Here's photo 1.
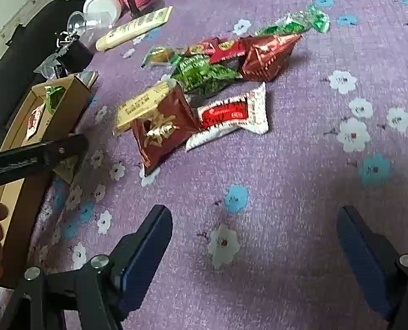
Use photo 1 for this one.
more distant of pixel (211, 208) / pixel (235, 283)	pixel (211, 208)
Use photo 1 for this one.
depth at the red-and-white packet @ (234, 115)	18.4 centimeters
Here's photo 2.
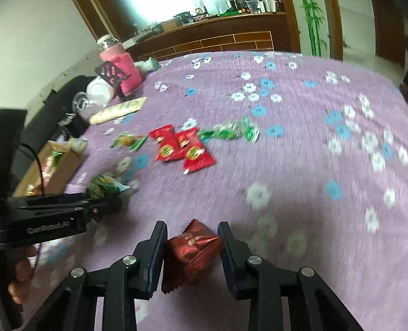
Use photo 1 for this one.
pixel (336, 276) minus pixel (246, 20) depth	-14.4 centimeters
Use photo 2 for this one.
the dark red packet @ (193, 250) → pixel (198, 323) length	6.9 centimeters
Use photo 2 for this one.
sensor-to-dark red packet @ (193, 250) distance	9.0 centimeters
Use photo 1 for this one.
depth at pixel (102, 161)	25.7 centimeters
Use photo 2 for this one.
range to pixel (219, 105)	25.8 centimeters
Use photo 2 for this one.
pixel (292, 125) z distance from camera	19.5 centimeters
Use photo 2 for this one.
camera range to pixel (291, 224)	12.7 centimeters
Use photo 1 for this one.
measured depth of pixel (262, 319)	12.8 centimeters
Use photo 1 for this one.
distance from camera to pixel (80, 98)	31.3 centimeters
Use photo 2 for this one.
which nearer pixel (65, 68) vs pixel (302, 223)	pixel (302, 223)
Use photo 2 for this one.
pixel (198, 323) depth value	9.4 centimeters
